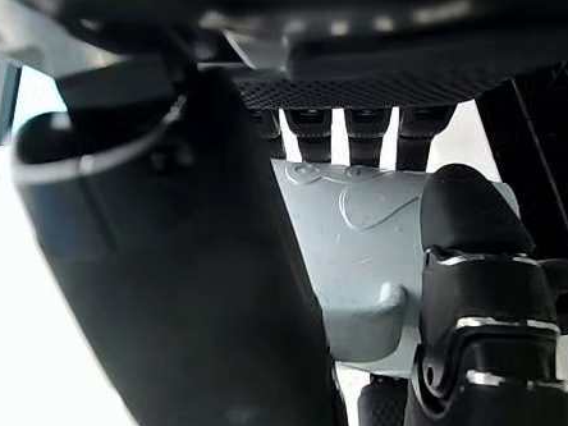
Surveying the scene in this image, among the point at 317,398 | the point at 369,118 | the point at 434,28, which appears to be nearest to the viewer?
the point at 434,28

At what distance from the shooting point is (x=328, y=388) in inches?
2.87

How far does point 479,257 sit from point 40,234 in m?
0.073

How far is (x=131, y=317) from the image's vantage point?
55mm

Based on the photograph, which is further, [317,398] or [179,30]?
[317,398]

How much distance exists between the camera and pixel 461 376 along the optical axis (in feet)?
0.214

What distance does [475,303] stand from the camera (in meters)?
0.069

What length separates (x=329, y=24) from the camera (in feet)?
0.159

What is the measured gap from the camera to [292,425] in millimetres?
68

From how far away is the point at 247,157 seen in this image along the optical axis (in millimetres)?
55

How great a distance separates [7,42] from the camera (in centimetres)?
5.3

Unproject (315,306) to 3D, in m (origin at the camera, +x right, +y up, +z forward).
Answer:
(0.005, -0.017, 0.069)

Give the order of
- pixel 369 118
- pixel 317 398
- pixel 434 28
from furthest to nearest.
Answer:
1. pixel 369 118
2. pixel 317 398
3. pixel 434 28

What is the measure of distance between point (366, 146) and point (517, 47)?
81mm

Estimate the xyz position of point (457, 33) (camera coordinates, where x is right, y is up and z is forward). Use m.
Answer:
(0.023, 0.024, 0.048)

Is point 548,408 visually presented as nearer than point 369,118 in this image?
Yes

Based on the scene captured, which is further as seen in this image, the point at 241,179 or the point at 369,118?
the point at 369,118

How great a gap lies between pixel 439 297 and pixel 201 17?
0.212 feet

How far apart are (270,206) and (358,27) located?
2.7cm

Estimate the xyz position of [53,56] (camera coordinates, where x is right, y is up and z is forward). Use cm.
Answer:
(-2.8, 1.9, 5.1)

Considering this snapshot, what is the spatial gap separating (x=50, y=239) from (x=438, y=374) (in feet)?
0.214

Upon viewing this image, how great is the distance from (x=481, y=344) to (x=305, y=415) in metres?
0.034

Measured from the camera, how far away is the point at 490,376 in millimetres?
62
